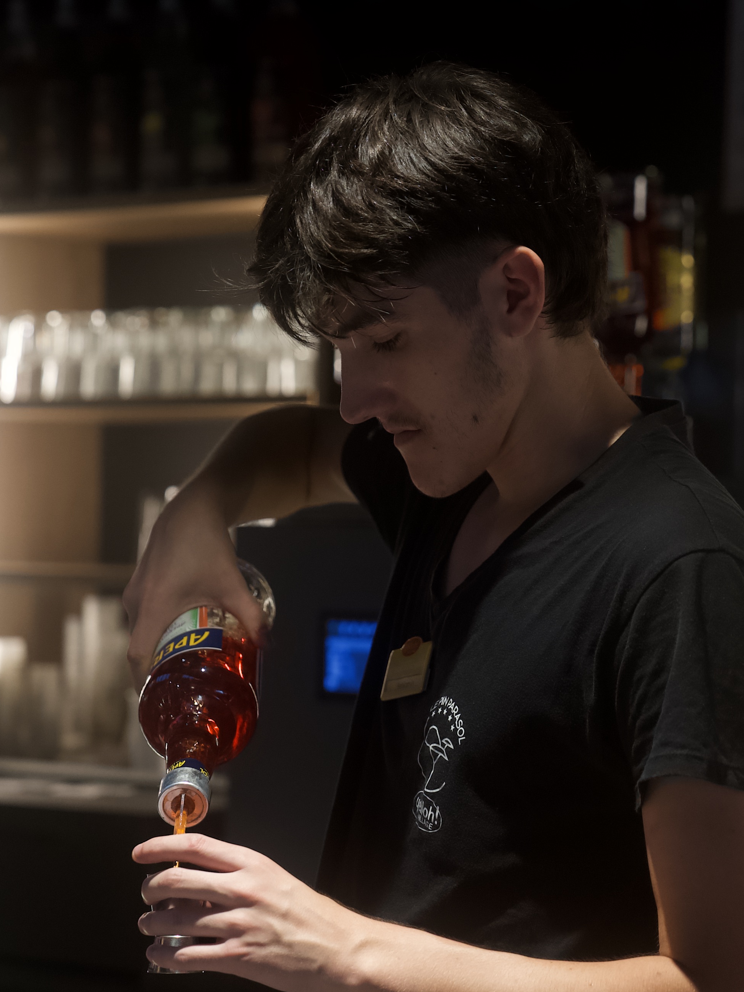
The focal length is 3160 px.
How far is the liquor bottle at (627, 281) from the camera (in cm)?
410.0
